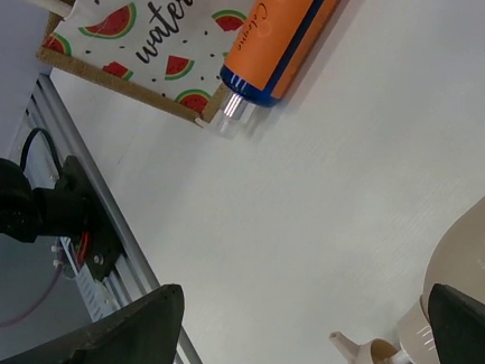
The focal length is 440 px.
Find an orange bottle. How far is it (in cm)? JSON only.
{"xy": [288, 26], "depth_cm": 34.8}
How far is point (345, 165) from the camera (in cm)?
35.5
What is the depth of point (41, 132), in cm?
72.4
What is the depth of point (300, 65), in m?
0.390
